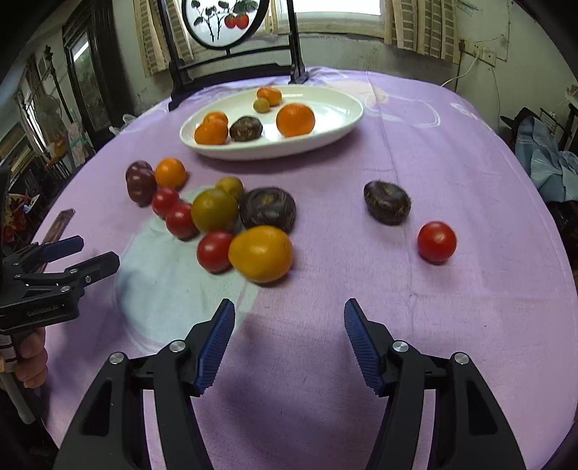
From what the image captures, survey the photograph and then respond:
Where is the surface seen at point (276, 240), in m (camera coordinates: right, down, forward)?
(-0.008, -0.004, 0.132)

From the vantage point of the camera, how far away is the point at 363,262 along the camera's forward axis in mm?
151

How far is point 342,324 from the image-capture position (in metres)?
0.127

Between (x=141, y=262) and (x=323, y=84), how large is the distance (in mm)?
480

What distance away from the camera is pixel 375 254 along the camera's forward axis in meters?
0.154

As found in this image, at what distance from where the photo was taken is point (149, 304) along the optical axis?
146 mm

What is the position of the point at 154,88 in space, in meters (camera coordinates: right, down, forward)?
(-0.917, -1.066, 1.002)

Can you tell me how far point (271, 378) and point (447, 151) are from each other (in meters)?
0.313

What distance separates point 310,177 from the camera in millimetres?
210

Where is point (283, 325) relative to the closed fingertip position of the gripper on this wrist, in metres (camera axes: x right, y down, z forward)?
(-0.005, 0.012, 0.002)

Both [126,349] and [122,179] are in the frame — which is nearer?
[126,349]

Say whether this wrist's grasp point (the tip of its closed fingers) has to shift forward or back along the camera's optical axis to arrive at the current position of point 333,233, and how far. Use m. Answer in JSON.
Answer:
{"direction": "forward", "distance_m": 0.040}

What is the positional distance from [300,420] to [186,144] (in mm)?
274

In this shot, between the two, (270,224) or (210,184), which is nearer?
(270,224)

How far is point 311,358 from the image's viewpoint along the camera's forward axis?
117mm

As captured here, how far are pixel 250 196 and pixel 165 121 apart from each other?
40.7cm

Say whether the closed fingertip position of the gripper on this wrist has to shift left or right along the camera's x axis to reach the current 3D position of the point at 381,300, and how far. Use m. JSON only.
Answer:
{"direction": "right", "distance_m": 0.058}

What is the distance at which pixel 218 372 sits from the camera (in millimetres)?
116

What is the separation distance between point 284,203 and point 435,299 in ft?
0.423

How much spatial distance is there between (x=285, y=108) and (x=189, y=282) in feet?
0.666

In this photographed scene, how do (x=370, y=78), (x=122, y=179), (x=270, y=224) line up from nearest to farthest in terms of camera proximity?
1. (x=270, y=224)
2. (x=122, y=179)
3. (x=370, y=78)

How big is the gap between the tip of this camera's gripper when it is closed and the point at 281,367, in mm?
37

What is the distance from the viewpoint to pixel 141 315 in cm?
14.0

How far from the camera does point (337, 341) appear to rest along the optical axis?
12.2cm

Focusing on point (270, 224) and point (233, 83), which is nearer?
point (270, 224)

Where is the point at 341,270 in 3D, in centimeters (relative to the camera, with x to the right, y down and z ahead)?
(3.5, 1.7, 15.0)

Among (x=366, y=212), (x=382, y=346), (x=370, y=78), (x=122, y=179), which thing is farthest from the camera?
(x=370, y=78)
